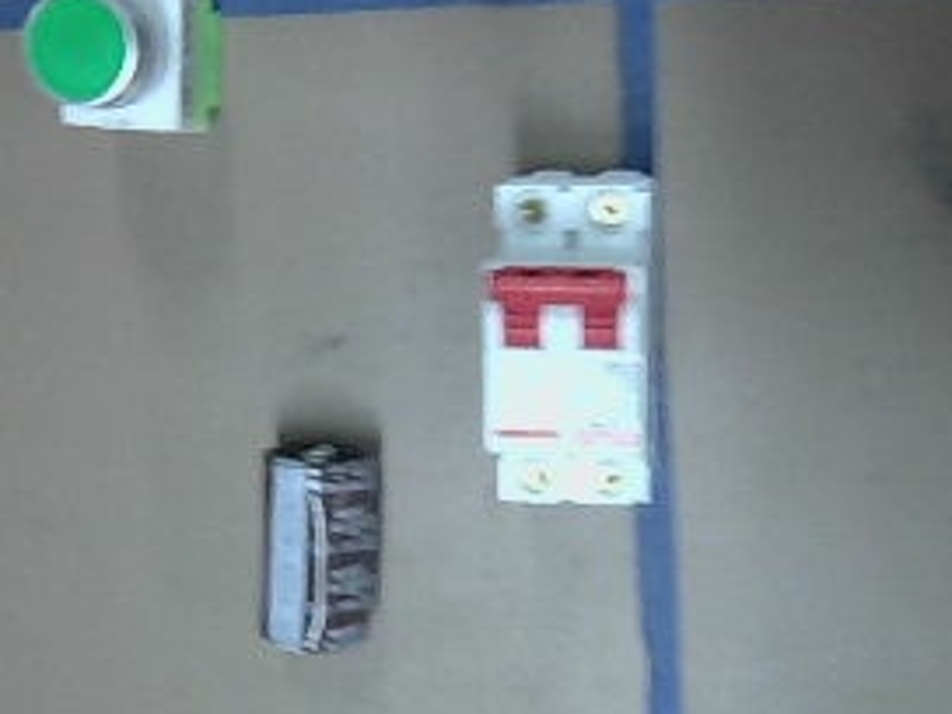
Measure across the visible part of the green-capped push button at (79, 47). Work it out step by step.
Physical size: about 2.5 cm
Endpoints: (26, 47), (134, 47)
Size in the image = 134 - 26 = 108 px
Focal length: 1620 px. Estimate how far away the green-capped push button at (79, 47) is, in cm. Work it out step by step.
Depth = focal length * physical size / size in the image = 1620 * 2.5 / 108 = 37.5 cm
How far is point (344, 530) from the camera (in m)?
0.42
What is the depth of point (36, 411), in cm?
45.0
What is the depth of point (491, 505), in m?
0.44
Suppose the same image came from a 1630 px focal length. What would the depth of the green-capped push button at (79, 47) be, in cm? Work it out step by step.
Depth = focal length * physical size / size in the image = 1630 * 2.5 / 108 = 37.7 cm
